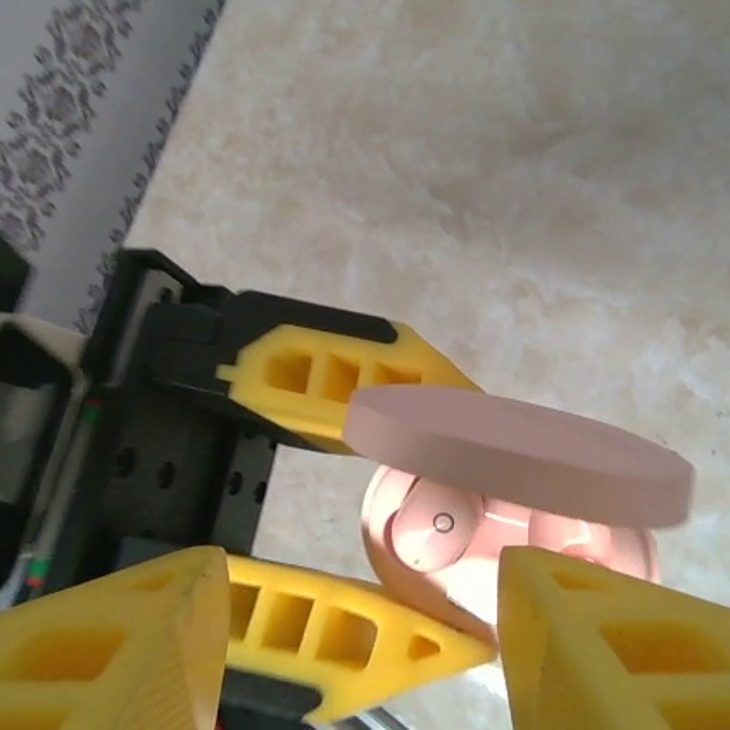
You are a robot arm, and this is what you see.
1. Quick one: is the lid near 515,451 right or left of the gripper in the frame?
Right
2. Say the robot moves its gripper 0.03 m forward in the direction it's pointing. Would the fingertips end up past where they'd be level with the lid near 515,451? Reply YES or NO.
YES
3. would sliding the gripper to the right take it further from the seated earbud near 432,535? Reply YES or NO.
NO
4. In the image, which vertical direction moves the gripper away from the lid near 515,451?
Down
